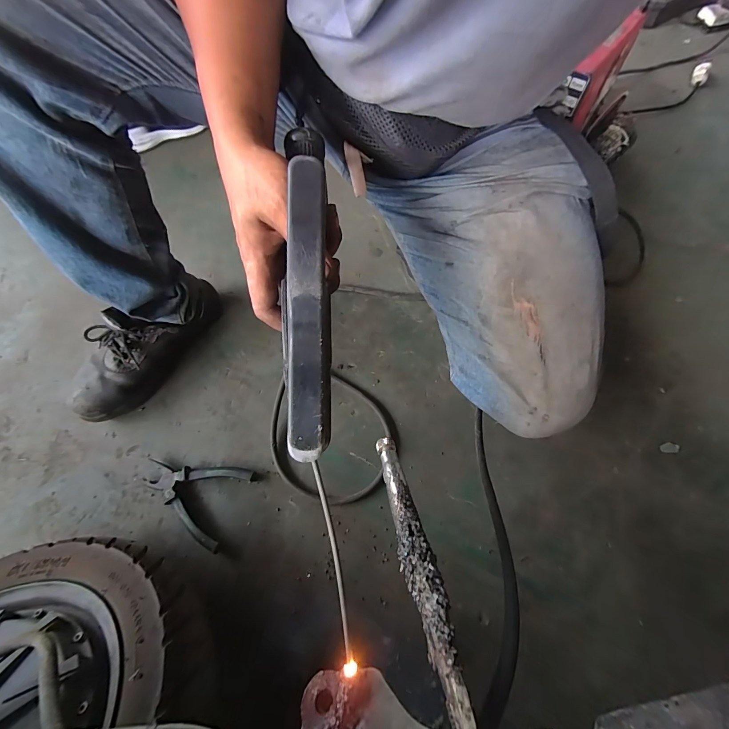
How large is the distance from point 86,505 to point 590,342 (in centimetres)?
71.5

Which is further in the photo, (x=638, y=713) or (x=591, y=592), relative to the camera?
(x=591, y=592)

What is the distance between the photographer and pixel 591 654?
42.0 centimetres

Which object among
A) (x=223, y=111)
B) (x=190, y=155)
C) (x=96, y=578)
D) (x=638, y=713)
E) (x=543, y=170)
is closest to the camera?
(x=638, y=713)

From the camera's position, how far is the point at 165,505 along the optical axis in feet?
1.702

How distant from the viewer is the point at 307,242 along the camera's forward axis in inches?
8.95

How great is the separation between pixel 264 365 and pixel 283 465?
0.587ft

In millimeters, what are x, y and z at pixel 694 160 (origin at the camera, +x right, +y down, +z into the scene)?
(754, -467, 785)

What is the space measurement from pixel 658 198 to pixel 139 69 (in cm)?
95.6

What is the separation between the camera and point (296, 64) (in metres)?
0.334

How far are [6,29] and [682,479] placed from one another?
2.908ft

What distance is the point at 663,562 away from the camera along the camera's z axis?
0.466 metres

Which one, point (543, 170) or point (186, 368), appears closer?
point (543, 170)

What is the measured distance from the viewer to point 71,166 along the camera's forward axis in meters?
0.328

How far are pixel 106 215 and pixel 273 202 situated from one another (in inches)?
10.47

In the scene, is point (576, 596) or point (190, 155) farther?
point (190, 155)

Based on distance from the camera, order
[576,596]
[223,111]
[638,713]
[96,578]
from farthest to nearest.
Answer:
1. [576,596]
2. [96,578]
3. [223,111]
4. [638,713]

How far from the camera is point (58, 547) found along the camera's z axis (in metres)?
0.428

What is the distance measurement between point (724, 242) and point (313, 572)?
0.982 meters

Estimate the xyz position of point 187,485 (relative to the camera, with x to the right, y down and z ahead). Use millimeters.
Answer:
(-266, 182, 516)

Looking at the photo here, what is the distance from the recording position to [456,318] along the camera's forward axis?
0.383m

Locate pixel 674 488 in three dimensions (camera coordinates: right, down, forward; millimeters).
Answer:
(458, 184, 507)

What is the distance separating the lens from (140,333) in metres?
0.514
